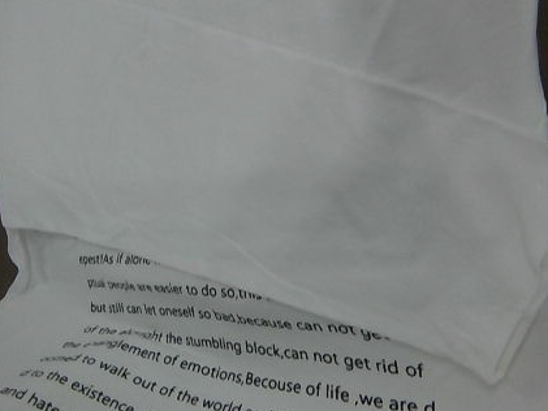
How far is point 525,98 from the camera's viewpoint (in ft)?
0.95

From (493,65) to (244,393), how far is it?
0.20 metres

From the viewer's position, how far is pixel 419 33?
30.9cm

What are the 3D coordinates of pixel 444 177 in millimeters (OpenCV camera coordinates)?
(86, -14, 309)

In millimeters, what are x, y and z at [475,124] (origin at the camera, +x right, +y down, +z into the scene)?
(99, -40, 303)

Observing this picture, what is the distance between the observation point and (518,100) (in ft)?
0.96

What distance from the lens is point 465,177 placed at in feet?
1.00

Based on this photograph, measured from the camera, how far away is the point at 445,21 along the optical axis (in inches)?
11.88

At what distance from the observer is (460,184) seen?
1.007 ft

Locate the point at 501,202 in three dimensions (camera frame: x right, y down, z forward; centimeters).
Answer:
(11.2, -0.2, 30.2)

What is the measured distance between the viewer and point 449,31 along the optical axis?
30.2cm

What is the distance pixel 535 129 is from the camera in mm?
290

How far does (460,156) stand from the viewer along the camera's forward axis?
307mm
